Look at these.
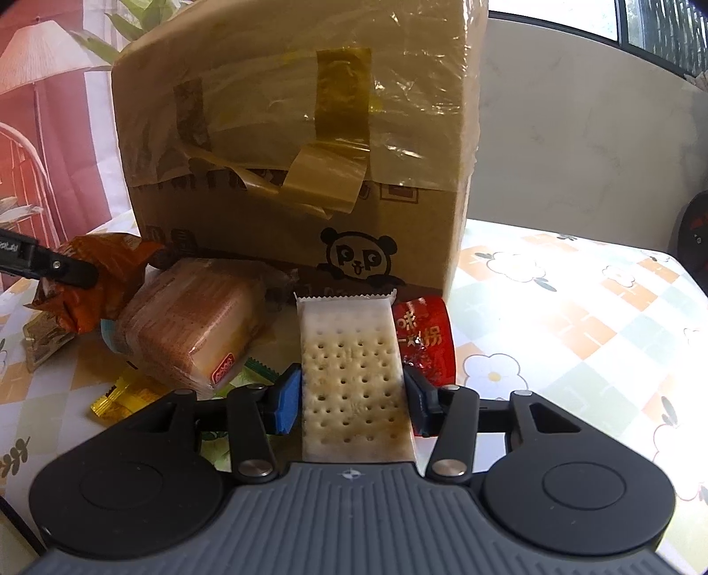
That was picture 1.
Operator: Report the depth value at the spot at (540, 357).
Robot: 181 mm
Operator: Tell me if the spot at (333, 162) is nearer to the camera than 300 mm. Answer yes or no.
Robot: yes
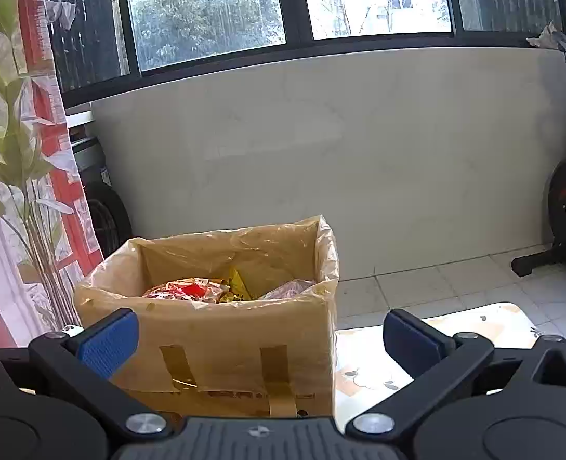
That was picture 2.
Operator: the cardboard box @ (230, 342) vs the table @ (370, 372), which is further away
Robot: the table
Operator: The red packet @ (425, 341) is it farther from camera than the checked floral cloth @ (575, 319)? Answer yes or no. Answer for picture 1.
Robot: no
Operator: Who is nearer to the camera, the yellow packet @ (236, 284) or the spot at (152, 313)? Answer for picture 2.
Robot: the spot at (152, 313)
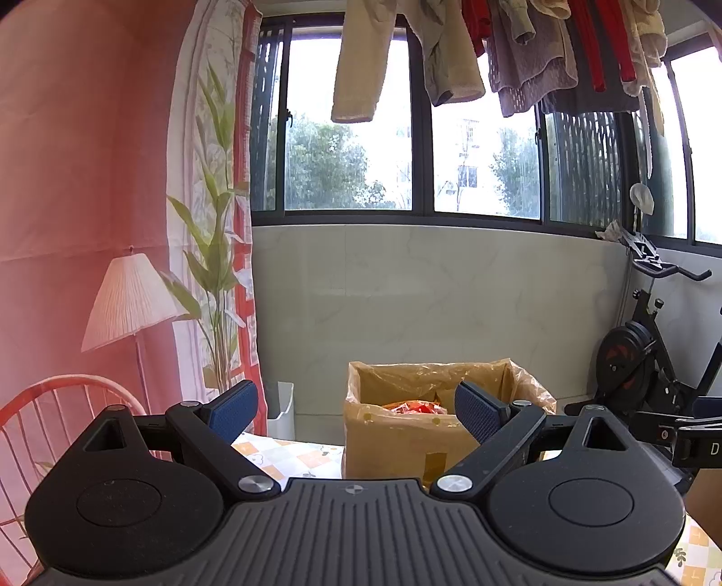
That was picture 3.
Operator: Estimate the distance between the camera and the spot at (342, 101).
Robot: 1175 mm
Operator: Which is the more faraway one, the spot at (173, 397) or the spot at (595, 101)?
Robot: the spot at (595, 101)
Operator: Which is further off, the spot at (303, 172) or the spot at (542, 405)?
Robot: the spot at (303, 172)
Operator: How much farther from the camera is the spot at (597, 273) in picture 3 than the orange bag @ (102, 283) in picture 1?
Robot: 1407 mm
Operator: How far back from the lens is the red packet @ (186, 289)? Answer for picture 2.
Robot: 478 mm
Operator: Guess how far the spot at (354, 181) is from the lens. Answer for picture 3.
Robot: 1655 mm
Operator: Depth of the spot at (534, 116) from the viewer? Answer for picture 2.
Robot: 1453 mm
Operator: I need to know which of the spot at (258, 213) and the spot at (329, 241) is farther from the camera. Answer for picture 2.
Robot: the spot at (258, 213)
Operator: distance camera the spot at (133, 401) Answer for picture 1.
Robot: 152 mm
